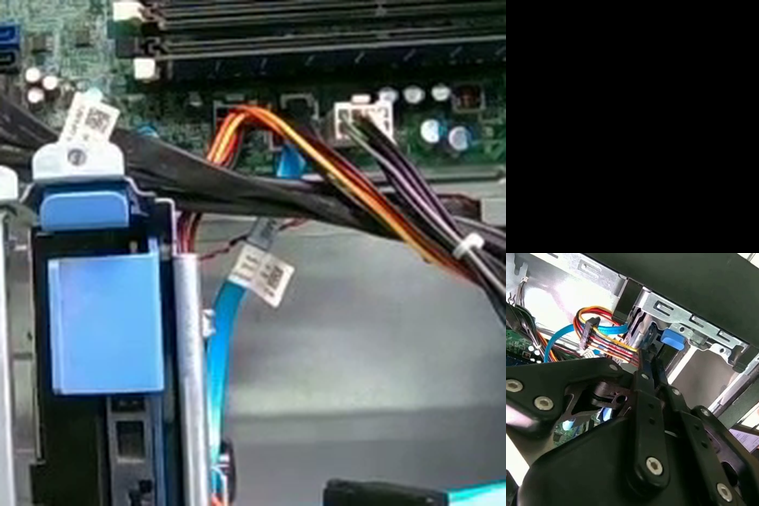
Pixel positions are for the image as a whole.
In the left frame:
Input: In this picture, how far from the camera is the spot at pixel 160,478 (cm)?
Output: 16.8 cm
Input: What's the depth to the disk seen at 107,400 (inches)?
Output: 6.5 in
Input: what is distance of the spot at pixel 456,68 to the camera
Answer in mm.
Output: 313 mm
